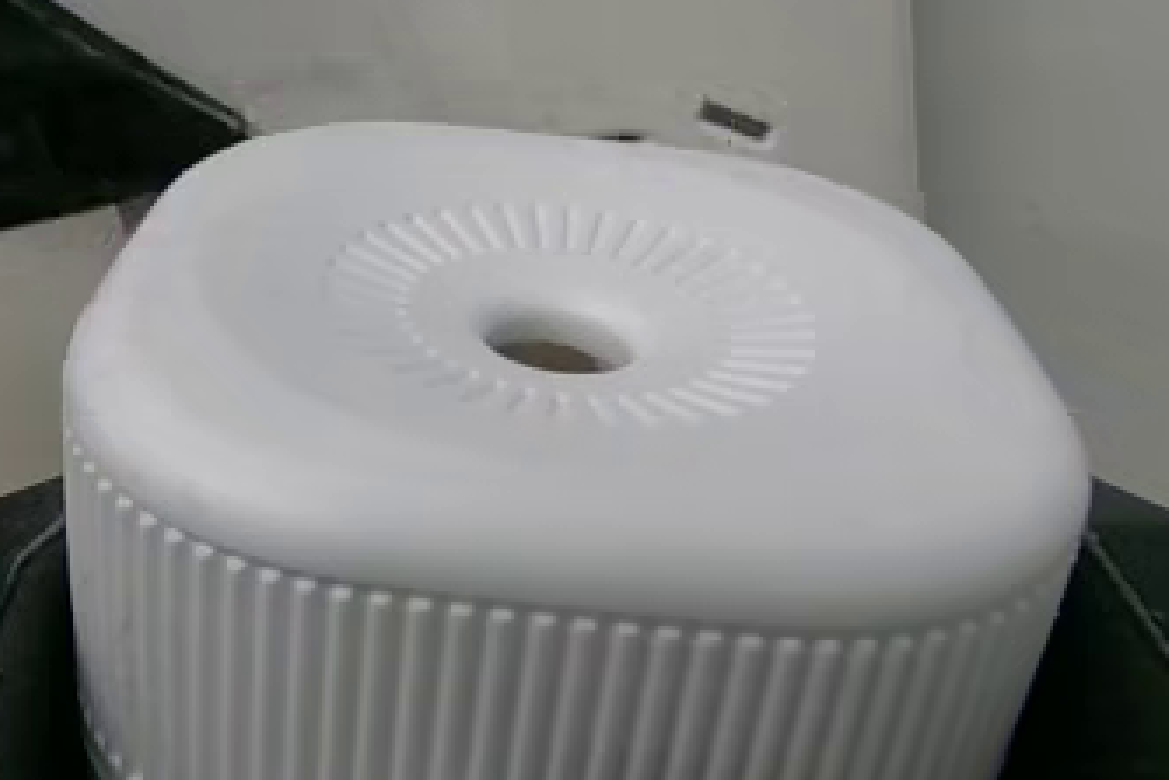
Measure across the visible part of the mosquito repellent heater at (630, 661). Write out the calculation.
Actual size ≈ 5.1 cm
Opposite edges: (78, 661), (1037, 661)
Size in pixels = 1037 − 78 = 959 px
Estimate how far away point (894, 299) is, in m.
0.089
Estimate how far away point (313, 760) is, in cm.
6.7
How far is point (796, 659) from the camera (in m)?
0.063
